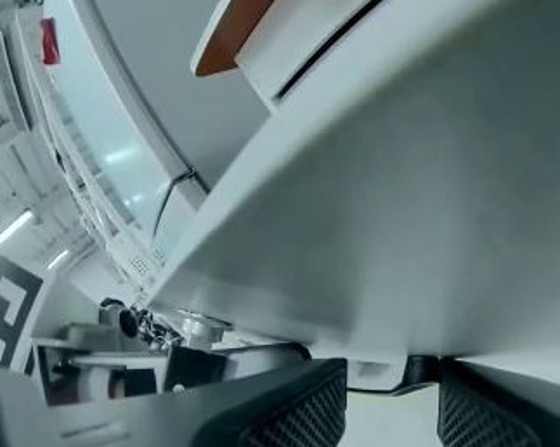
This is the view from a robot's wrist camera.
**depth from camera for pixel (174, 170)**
Relative to the camera, pixel (174, 170) sits at a depth of 55.3cm.

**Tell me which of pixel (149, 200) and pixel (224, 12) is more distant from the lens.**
Of pixel (149, 200) and pixel (224, 12), the more remote from the camera is pixel (149, 200).

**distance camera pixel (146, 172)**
The distance from the camera to pixel (146, 172) is 61.6cm.

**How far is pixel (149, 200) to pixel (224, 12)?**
Pixel (224, 12) lies at a distance from pixel (149, 200) of about 55.0cm.

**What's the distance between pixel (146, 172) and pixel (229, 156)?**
In the real scene, pixel (146, 172) and pixel (229, 156) are separated by 18.8cm, point to point.

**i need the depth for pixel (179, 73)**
The scene depth at pixel (179, 73) is 61.6cm.

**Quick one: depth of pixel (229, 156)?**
Measured from the camera, pixel (229, 156) is 63.4cm away.

